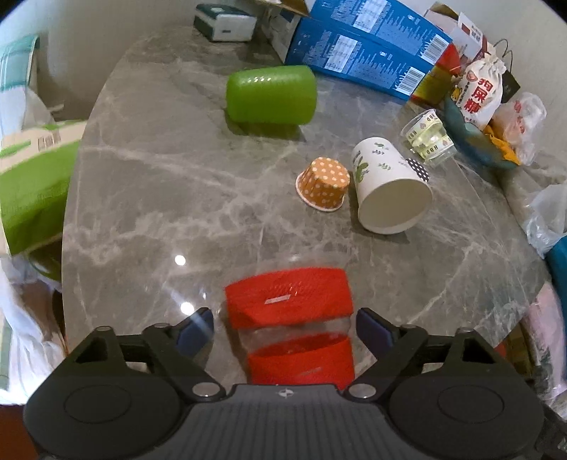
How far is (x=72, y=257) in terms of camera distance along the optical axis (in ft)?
0.487

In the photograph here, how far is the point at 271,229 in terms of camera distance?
0.689 ft

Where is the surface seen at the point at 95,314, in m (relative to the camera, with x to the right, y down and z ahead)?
(-0.125, 0.043, 0.138)

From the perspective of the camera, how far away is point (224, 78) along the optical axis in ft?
1.016

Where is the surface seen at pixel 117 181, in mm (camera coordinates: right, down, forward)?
(-142, -58, 188)

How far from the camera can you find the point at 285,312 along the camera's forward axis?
12.1cm

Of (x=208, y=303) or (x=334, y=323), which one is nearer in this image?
(x=334, y=323)

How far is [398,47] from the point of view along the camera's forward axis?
36.0 centimetres

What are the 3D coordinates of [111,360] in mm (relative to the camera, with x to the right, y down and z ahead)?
(-53, 34, 64)

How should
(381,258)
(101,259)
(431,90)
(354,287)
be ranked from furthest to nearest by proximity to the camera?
(431,90), (381,258), (354,287), (101,259)

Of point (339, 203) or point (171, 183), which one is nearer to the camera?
point (171, 183)

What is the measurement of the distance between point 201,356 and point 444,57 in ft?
2.337

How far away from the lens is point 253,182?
0.229m

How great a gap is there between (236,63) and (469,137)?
475mm

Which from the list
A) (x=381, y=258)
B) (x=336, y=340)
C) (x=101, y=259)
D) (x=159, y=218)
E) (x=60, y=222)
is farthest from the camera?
(x=60, y=222)

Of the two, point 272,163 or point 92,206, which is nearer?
point 92,206

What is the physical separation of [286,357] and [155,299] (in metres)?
0.096

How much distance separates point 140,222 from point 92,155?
103mm

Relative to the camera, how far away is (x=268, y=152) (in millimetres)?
254

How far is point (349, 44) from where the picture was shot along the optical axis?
35.3 centimetres

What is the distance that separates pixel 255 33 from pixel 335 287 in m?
0.608

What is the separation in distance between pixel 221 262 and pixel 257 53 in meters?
0.425

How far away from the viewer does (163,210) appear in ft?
0.621
